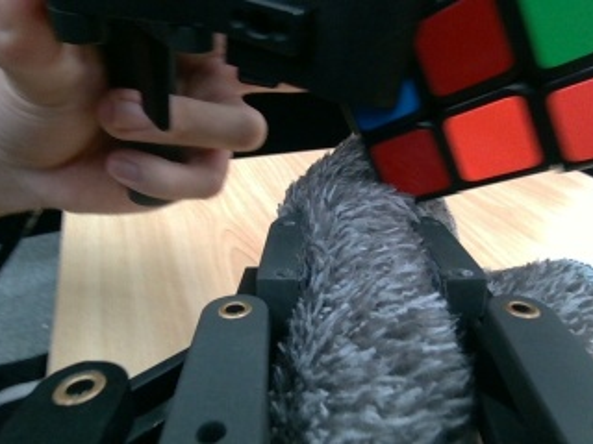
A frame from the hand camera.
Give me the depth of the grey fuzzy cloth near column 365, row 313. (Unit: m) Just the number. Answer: 0.070
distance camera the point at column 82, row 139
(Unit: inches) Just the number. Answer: 6.6
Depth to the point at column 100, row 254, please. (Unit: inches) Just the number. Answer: 12.7
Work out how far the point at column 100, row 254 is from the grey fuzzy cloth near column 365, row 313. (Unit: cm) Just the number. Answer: 30.1
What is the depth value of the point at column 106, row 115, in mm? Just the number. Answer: 148
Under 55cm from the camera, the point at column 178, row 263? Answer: yep
